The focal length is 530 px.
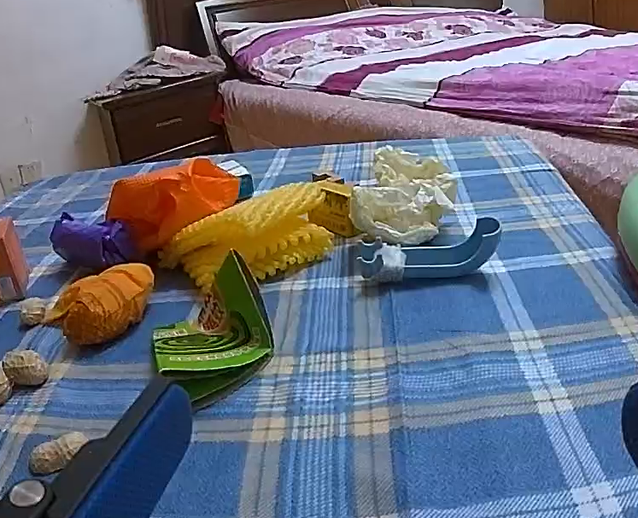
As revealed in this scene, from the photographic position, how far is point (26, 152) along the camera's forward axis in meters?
1.820

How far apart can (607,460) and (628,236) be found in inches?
5.07

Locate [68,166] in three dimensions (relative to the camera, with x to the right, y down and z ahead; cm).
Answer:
(-102.3, -35.3, 193.0)

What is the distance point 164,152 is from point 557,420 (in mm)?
1790

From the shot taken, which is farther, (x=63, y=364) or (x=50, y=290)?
(x=50, y=290)

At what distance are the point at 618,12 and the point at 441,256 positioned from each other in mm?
3271

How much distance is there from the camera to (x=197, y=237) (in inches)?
11.21

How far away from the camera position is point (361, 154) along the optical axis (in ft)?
1.558

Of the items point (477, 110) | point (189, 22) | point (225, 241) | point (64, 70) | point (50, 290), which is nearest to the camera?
point (225, 241)

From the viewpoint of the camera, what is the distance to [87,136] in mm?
1933

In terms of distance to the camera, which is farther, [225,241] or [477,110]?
[477,110]

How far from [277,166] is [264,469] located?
1.145ft

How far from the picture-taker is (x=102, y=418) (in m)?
0.203

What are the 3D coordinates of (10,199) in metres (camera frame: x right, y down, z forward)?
(-0.350, -0.061, 0.515)

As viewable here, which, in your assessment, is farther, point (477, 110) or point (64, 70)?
point (64, 70)

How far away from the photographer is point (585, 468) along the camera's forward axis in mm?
144

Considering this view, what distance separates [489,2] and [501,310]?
3.014 metres

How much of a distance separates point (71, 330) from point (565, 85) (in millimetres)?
871

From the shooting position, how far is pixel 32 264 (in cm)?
35.9

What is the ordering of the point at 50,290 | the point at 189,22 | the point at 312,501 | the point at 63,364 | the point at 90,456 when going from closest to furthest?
the point at 90,456 → the point at 312,501 → the point at 63,364 → the point at 50,290 → the point at 189,22

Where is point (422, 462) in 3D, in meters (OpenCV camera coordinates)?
(0.032, 0.067, 0.162)

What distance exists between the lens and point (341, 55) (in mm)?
1766

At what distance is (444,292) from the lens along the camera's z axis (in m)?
0.251
